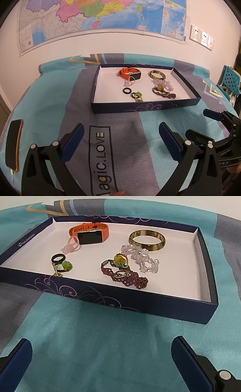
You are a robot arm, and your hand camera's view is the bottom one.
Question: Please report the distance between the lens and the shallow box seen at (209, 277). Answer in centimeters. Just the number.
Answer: 18.4

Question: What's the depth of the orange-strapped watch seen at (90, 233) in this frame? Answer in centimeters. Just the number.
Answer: 26.6

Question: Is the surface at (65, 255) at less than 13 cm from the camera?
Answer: No

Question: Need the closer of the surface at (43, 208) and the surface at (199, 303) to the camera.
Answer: surface at (199, 303)

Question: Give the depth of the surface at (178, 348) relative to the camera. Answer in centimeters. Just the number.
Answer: 10.4

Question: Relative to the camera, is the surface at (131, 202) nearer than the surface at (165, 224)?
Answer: No

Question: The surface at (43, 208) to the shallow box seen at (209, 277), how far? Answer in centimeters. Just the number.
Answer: 43.1

